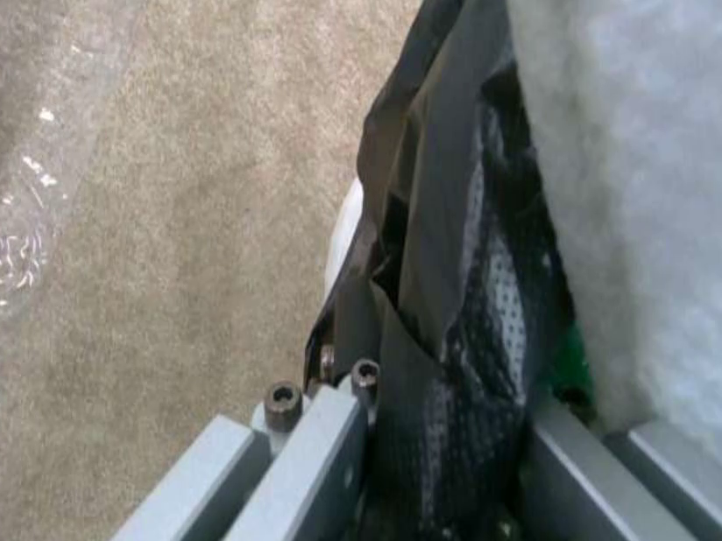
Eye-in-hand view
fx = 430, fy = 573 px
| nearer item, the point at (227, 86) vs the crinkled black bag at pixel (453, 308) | the crinkled black bag at pixel (453, 308) |
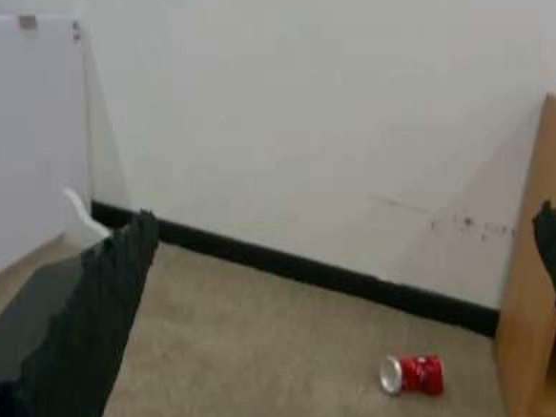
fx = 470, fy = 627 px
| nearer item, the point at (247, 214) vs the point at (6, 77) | the point at (6, 77) |
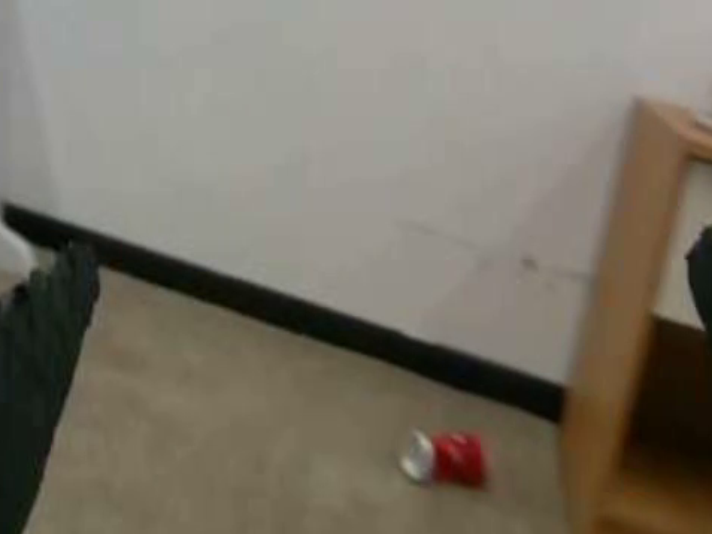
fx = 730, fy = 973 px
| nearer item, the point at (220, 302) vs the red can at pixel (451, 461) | the red can at pixel (451, 461) |
